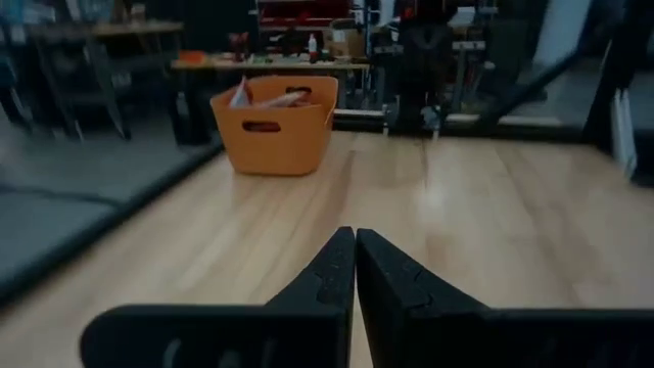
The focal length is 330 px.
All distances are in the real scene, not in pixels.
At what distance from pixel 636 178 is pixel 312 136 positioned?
52.1 cm

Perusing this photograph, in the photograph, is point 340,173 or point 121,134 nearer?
point 340,173

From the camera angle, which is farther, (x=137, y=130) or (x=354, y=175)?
(x=137, y=130)

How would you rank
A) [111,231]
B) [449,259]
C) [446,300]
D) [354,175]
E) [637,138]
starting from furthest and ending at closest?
[637,138] → [354,175] → [111,231] → [449,259] → [446,300]

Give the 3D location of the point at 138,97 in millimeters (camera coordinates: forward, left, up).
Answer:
(3783, 2199, 1030)

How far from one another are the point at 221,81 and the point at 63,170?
1.463m

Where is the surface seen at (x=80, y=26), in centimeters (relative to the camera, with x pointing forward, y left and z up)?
(302.1, 229.9, 148.6)

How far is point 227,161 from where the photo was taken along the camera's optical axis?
2.006 ft

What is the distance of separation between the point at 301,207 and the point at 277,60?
9.361 feet

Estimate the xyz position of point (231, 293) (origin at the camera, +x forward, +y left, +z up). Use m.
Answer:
(0.321, 0.095, -0.104)

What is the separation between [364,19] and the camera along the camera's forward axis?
2.734 meters

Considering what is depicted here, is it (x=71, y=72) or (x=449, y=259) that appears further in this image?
(x=71, y=72)

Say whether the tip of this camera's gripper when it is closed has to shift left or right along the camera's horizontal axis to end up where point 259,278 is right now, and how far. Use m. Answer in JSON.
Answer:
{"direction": "left", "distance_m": 0.082}

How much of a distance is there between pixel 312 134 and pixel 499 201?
0.963 feet

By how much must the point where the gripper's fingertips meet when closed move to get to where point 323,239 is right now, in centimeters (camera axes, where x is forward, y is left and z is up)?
(28.8, 1.7, -4.4)

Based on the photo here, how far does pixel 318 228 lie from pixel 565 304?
0.267 m

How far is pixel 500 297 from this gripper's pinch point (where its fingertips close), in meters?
0.269

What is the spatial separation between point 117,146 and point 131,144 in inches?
4.94

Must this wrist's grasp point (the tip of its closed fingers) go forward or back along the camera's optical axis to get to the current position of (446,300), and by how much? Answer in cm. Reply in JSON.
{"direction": "back", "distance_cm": 4.8}

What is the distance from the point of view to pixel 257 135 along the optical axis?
512 mm

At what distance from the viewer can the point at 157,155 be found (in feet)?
9.449

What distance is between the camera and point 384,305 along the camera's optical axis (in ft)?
0.249

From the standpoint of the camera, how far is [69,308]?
12.03 inches

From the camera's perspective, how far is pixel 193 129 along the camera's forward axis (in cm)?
303.6

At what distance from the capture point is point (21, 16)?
2.906 metres

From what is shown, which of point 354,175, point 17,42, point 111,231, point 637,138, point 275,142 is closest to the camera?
point 111,231

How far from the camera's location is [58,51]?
3.062m
